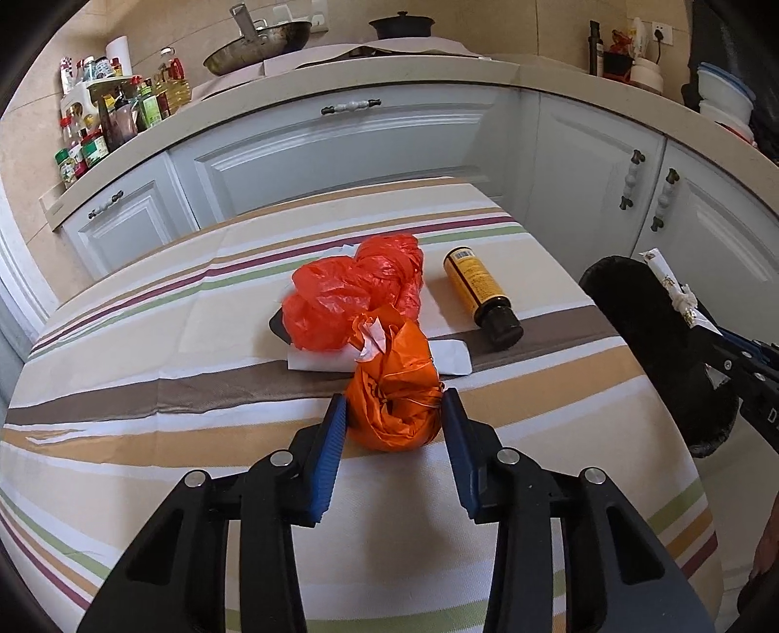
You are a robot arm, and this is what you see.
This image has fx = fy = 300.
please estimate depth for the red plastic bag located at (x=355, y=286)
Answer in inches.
The camera is 5.3 in from the red plastic bag located at (x=355, y=286).

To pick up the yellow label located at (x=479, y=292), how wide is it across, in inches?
Close to 0.9 in.

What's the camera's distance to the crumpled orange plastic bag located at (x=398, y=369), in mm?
The camera is 112 mm from the crumpled orange plastic bag located at (x=398, y=369).

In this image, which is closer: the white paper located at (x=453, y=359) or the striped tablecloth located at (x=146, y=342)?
The white paper is nearer the lens.

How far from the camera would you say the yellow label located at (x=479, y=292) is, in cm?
The yellow label located at (x=479, y=292) sits about 16.1 cm away.

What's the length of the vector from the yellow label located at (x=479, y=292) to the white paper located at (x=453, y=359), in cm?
Roughly 4.0 cm in a straight line.

